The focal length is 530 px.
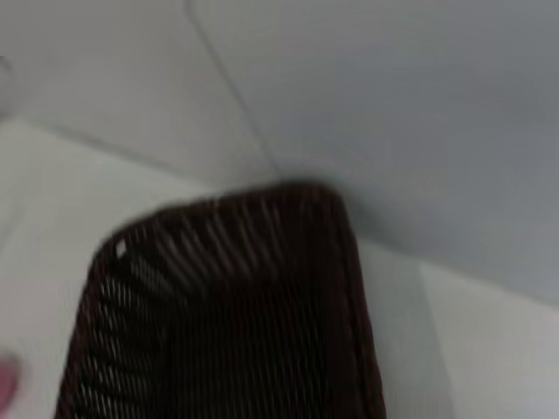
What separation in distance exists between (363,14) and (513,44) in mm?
69

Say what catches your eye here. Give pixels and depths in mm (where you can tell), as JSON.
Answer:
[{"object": "peach", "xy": [6, 384]}, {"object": "basket", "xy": [244, 314], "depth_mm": 468}]

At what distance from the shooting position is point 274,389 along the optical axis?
1.367 ft

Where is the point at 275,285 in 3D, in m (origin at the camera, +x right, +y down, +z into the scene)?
(-0.009, 0.068, 0.475)

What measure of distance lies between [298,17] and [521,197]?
163 millimetres

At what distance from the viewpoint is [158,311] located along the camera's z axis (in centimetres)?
47.9

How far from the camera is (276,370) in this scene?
1.399 feet

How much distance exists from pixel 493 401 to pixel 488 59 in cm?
24.3

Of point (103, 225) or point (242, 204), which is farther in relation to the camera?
point (103, 225)

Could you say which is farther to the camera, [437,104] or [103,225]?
[103,225]

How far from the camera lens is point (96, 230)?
626mm

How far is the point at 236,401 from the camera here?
42.0cm

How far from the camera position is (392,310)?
43.4 centimetres

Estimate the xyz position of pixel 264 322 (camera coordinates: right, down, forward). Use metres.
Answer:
(-0.018, 0.097, 0.457)

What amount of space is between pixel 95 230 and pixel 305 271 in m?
0.29

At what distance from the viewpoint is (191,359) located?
0.46 m

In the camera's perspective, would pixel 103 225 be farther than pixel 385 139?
Yes

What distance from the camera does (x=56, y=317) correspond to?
561mm
